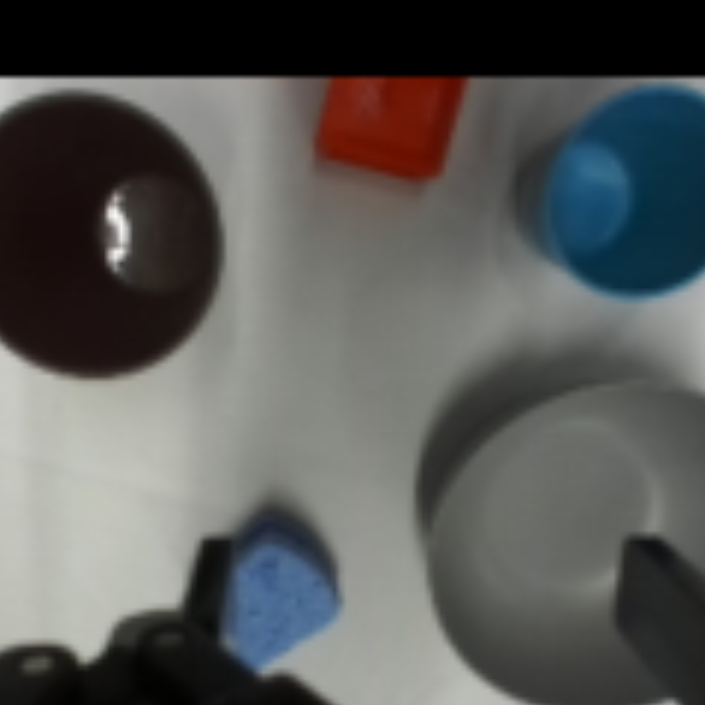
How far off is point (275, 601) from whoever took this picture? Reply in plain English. Estimated at 14.2 inches.
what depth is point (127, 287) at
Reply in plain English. Estimated at 14.5 inches.
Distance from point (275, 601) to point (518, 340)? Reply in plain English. Estimated: 7.4 inches.
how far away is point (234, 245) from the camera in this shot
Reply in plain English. The camera is 14.8 inches from point (234, 245).
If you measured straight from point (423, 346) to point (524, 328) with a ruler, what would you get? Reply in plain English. Just about 2.1 inches.
